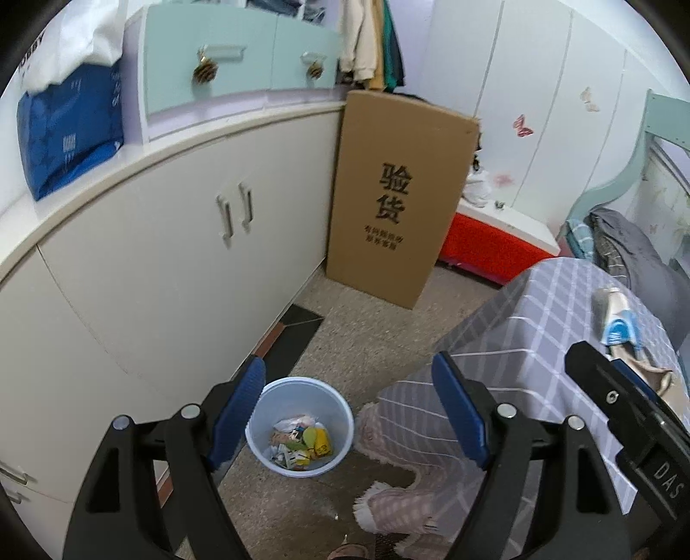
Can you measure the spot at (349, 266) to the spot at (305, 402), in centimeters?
about 64.1 cm
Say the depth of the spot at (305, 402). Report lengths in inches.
about 26.8 in
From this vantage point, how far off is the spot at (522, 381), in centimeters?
about 17.3 cm
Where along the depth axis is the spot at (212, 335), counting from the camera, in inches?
about 23.9 in
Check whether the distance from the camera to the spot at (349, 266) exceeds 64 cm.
yep
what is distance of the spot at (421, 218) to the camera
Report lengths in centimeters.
about 89.1 cm
